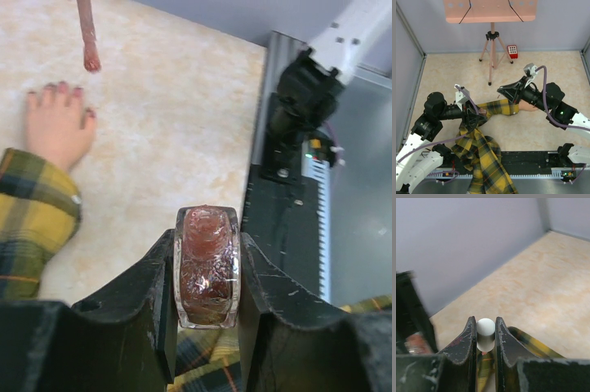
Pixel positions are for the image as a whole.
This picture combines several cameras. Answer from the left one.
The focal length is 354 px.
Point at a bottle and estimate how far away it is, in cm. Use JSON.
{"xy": [206, 270], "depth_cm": 10.5}
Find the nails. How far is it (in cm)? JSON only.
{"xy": [63, 86], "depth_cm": 50.7}
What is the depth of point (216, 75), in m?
0.651
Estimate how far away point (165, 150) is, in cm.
52.4
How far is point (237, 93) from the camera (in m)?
0.637
